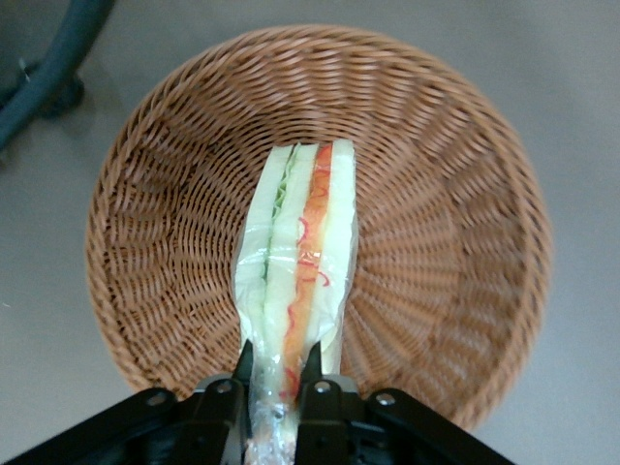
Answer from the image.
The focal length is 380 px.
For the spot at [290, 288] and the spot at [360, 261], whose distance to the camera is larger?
spot at [360, 261]
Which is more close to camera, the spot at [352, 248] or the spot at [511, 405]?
spot at [352, 248]
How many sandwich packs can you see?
Just one
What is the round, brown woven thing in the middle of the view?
A wicker basket
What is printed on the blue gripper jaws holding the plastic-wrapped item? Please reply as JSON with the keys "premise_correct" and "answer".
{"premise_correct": false, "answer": "The gripper jaws are black, not blue, and no print can be seen on them."}
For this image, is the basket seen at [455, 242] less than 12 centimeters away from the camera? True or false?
False.
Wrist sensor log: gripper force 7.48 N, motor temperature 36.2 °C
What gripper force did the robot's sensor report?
The gripper force was reported as 7.48 N.
